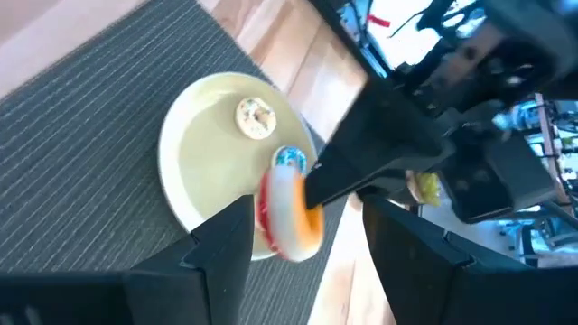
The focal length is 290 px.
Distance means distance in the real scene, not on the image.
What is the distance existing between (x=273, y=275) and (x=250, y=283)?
0.101ft

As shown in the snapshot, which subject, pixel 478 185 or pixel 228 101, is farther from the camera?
pixel 228 101

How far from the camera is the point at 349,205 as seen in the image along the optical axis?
455 millimetres

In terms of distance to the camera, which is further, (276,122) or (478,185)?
(276,122)

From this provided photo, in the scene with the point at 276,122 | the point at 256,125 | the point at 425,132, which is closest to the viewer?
the point at 425,132

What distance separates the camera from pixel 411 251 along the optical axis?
0.249ft

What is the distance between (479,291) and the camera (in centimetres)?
5.4

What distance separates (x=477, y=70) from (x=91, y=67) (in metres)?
0.279

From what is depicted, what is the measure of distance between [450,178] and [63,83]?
296 mm

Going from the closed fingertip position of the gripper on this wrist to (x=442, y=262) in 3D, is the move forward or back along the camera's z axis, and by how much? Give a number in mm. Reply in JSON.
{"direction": "back", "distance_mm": 46}

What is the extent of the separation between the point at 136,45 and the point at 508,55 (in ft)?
0.944

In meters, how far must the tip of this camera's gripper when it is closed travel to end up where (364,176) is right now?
0.051

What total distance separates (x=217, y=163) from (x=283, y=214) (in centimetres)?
17.2

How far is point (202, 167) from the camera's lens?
0.293 metres

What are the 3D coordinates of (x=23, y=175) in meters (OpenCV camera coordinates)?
(-0.184, 0.009, 0.204)

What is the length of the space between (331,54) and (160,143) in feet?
1.167

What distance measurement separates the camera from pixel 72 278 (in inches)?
1.37

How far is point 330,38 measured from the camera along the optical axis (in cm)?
50.9

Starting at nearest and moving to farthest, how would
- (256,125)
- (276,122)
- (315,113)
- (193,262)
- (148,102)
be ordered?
(193,262), (148,102), (256,125), (276,122), (315,113)

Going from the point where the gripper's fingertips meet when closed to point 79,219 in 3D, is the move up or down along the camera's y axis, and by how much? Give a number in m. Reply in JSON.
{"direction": "down", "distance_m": 0.024}

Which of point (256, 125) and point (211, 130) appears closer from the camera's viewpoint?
point (211, 130)

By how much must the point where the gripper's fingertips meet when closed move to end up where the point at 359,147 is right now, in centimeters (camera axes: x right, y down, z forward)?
(2.7, -2.7, 4.5)

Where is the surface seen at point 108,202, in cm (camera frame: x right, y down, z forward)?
(-14.3, 3.2, 23.6)

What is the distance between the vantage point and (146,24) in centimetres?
28.7

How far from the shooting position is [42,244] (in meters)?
0.204

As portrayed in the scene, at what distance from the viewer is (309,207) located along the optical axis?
0.157 m

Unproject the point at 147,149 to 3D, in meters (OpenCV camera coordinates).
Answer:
(-0.125, -0.012, 0.265)
